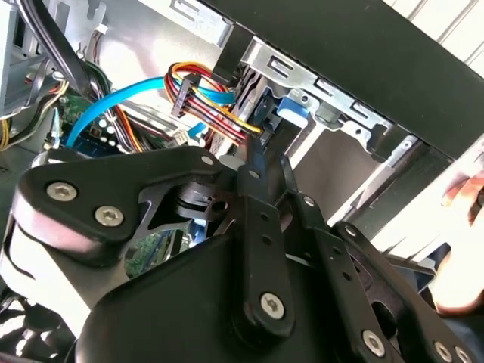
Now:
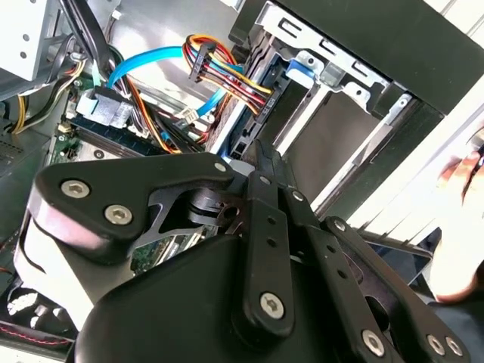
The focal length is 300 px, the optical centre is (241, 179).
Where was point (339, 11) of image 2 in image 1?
[336, 50]
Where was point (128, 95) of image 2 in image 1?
[114, 118]
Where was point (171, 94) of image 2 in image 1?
[162, 110]
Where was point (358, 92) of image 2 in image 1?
[358, 131]
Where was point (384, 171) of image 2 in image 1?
[385, 215]
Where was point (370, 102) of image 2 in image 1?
[371, 143]
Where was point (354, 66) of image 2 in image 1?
[353, 106]
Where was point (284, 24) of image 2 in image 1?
[274, 63]
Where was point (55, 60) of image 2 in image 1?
[33, 82]
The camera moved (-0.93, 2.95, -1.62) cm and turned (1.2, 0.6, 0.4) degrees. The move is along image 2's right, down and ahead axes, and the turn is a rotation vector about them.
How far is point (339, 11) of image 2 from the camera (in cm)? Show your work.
In image 1: (336, 50)
Lens distortion: small
Without the rotation = (336, 50) rotated by (-1.2, -0.6, -0.4) degrees = (331, 57)
Parallax in y = 57 - 11 = 46 px
Pixels from centre = 57 - 179 = -122 px
Depth = (focal length * move down - pixels from centre * move ahead) / parallax = (300 * 2.95 - (-122) * (-1.62)) / 46 = (885 - 197.64) / 46 = 687.36 / 46 = 14.9 cm
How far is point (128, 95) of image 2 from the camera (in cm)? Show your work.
In image 1: (114, 118)
Lens distortion: small
Without the rotation = (114, 118) rotated by (-1.2, -0.6, -0.4) degrees = (110, 125)
Parallax in y = 125 - 95 = 30 px
Pixels from centre = 125 - 179 = -54 px
Depth = (focal length * move down - pixels from centre * move ahead) / parallax = (300 * 2.95 - (-54) * (-1.62)) / 30 = (885 - 87.48) / 30 = 797.52 / 30 = 26.6 cm
